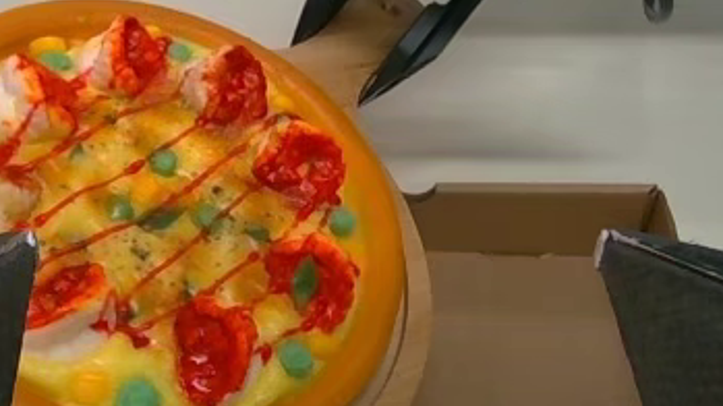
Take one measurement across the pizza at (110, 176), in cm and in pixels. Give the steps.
Physical span ≈ 13.3 cm
Endpoints: (11, 55), (294, 399)
Span in the image = √((294 − 11)² + (399 − 55)²) = 445 px
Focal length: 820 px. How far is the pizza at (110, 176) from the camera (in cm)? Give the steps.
Depth = focal length × physical span / span in the image = 820 × 13.3 / 445 = 24.5 cm
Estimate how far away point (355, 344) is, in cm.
22.8
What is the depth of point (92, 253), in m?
0.225
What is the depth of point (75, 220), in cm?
23.1
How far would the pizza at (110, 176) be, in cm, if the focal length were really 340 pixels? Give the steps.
Depth = focal length × physical span / span in the image = 340 × 13.3 / 445 = 10.2 cm
